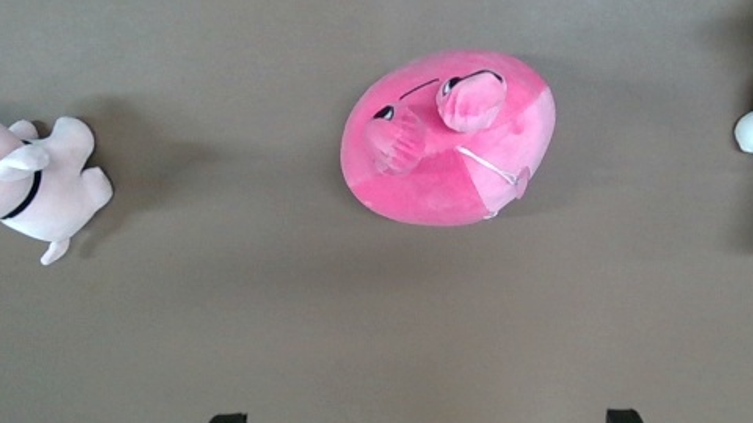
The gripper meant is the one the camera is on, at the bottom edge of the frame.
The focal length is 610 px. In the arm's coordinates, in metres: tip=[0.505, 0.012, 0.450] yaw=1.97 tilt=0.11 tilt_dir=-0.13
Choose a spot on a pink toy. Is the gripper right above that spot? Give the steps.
Pink toy: pixel (451, 144)
Where the gripper would land: (472, 190)
Gap right in the picture ≈ -0.015 m
Gap up in the picture ≈ 0.039 m
Picture right, in the arm's axes = (cos(yaw), sin(yaw)) = (cos(1.97), sin(1.97)) = (-0.389, 0.921)
Picture up, in the arm's axes = (-sin(yaw), cos(yaw)) = (-0.921, -0.389)
Move = gap right × picture right + gap up × picture up = -0.015 × (-0.389, 0.921) + 0.039 × (-0.921, -0.389) = (-0.030, -0.029) m
Target = tip + move = (0.505, 0.012) + (-0.030, -0.029) = (0.475, -0.017) m
Distance to move = √((-0.030)² + (-0.029)²) = 0.042 m
Lined up (within 0.02 m)? 0.042 ≥ 0.02, so no
